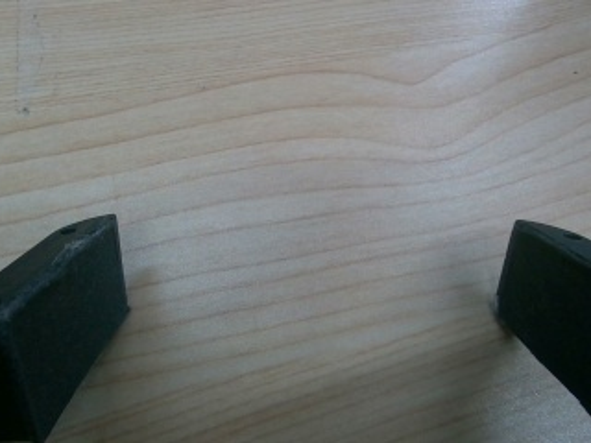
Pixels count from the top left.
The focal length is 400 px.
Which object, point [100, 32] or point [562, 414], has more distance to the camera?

point [100, 32]

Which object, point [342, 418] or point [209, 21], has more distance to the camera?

point [209, 21]

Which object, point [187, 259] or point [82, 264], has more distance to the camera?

point [187, 259]

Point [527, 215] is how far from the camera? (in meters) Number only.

0.113

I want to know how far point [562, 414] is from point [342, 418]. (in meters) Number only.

0.049

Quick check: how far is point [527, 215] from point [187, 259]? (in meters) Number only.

0.093

